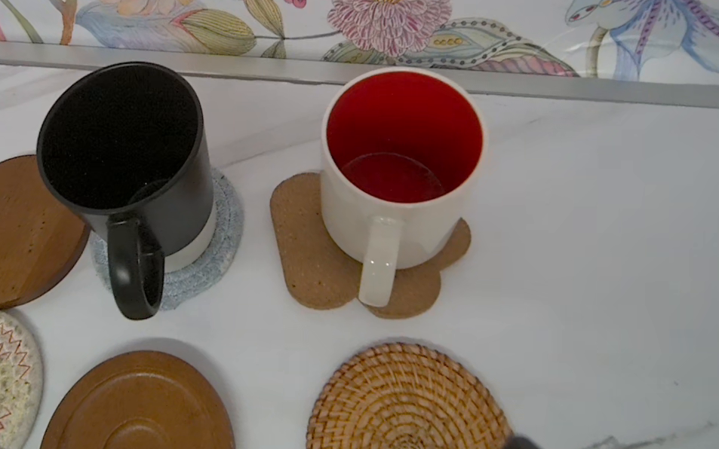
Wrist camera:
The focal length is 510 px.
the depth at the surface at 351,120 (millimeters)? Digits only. 304
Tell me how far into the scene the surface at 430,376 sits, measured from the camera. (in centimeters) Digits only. 30.1
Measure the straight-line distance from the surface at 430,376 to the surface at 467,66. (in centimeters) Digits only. 24.6
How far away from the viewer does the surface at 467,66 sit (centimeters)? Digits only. 43.8
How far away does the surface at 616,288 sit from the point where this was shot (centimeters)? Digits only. 34.2
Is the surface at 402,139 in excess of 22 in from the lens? no
